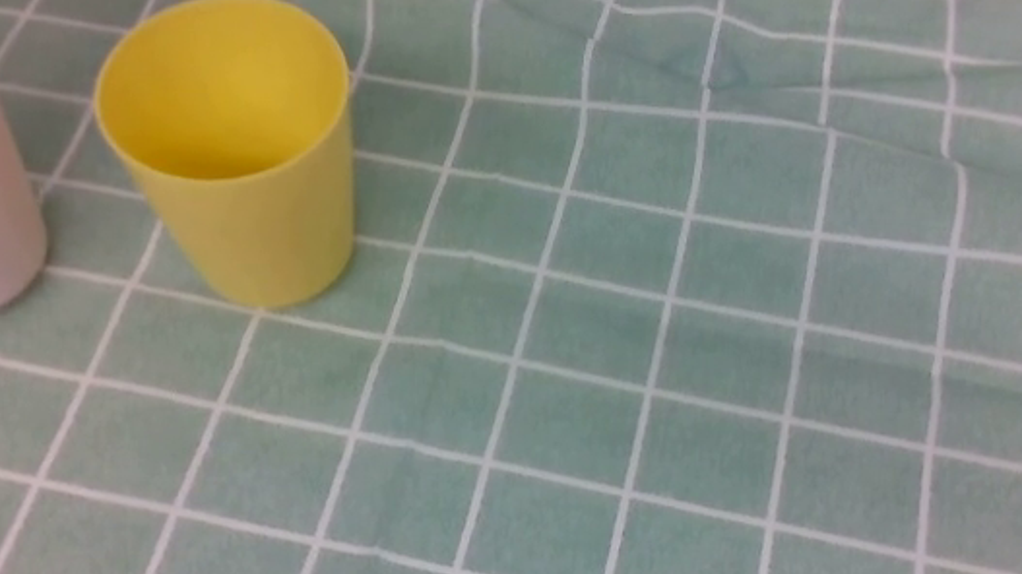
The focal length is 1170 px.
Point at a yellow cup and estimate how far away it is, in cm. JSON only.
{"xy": [222, 99], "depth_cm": 40.7}
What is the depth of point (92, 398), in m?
0.41
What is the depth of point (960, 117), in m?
0.47
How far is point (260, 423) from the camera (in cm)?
40.3
